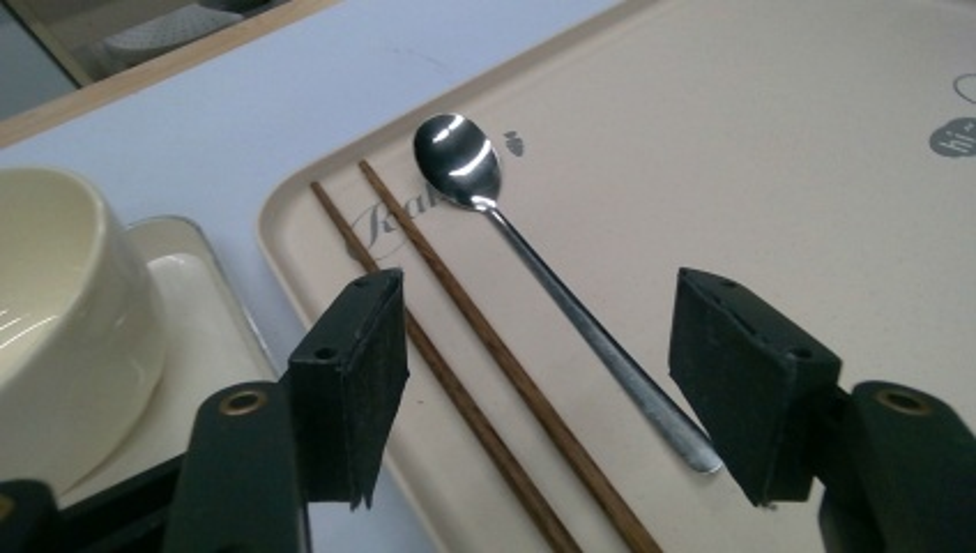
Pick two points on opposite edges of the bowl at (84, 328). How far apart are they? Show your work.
Actual span ≈ 9.2 cm
Edge pixels: (82, 180), (82, 475)
Span in pixels = 475 - 180 = 295 px
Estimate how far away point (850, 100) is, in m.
0.236
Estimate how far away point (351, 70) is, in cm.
31.4
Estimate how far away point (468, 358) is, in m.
0.179
